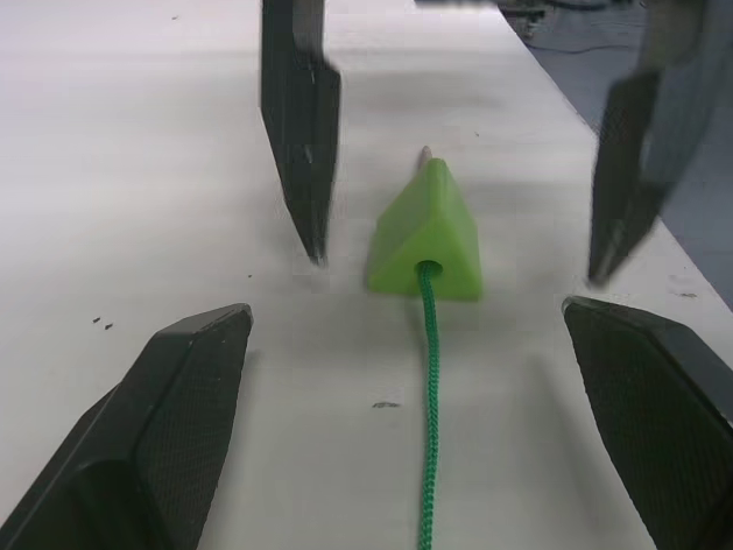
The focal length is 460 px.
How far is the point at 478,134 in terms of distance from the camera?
7.75 inches

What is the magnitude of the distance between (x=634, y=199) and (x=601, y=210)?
0.01 meters

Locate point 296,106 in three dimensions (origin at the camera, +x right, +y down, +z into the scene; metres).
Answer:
(-0.017, -0.041, 0.112)

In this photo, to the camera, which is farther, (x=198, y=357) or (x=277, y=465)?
(x=277, y=465)

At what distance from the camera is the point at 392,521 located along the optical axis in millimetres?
93

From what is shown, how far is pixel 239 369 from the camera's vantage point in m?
0.10

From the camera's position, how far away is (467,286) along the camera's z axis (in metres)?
0.13

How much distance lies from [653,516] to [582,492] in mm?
27

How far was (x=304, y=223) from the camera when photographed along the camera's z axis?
0.12 metres

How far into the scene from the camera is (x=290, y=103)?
111 mm

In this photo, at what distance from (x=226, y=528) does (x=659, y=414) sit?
0.263ft

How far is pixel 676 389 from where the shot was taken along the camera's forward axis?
0.210 feet

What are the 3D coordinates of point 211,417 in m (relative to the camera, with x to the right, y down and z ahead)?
(-0.026, 0.024, 0.078)

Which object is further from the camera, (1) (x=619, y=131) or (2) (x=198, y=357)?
(1) (x=619, y=131)

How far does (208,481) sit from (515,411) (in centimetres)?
7.0

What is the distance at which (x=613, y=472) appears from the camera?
9.9cm

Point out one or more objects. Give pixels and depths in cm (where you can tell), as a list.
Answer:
- lace (432, 417)
- lime green block (425, 235): 11.4 cm

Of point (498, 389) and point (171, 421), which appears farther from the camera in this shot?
point (498, 389)
